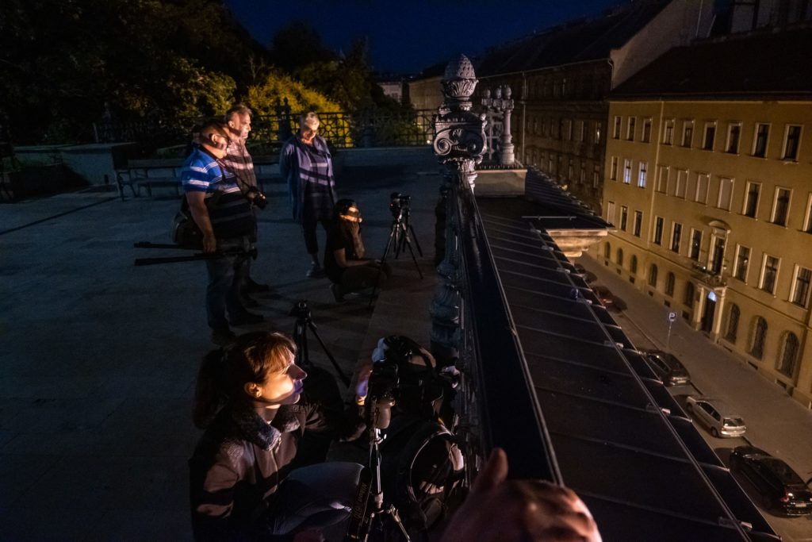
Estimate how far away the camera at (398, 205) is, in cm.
655.1
